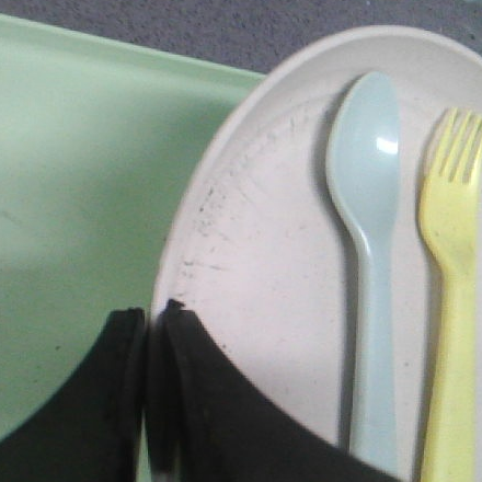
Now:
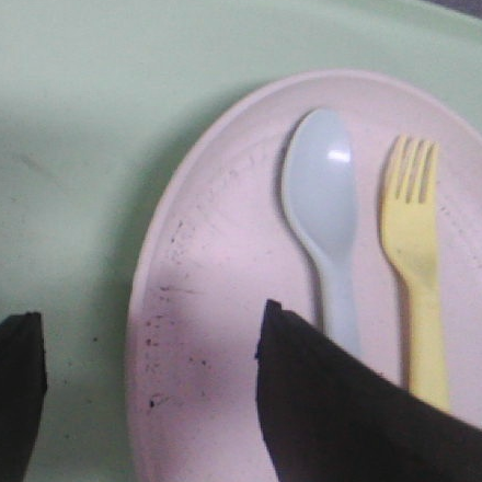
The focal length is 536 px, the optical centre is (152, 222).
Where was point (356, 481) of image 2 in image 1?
on the gripper
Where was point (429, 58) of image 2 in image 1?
hidden
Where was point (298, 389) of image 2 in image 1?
on the gripper
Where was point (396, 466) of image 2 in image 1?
on the gripper
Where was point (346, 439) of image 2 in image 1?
on the gripper
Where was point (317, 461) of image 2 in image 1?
on the gripper
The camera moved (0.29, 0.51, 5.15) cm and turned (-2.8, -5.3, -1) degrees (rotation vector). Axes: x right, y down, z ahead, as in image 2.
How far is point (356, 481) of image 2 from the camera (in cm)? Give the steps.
Match in image 1: it moves with the camera, so can't triangulate
Depth by eye ≈ 7.7 cm
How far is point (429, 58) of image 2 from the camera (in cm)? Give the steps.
Match in image 1: hidden, so can't triangulate
Depth by eye ≈ 24.6 cm
